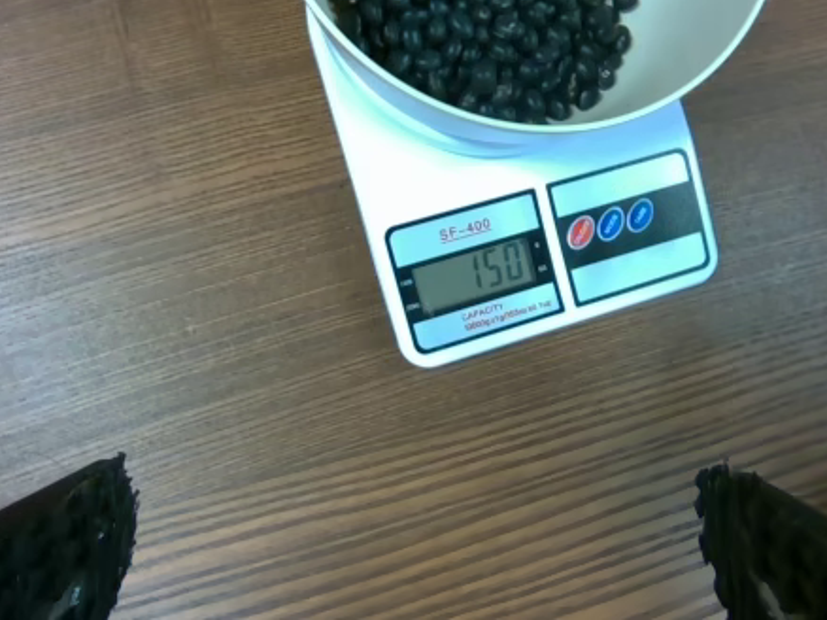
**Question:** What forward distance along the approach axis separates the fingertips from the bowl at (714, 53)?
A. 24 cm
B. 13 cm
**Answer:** B

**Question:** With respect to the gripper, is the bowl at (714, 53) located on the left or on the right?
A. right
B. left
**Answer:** A

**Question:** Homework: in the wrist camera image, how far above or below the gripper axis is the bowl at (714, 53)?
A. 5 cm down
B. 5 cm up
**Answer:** B

